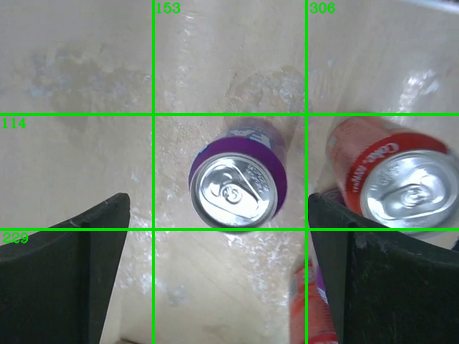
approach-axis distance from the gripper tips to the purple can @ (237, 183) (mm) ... 25
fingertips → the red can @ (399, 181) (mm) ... 99
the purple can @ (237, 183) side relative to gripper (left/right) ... right
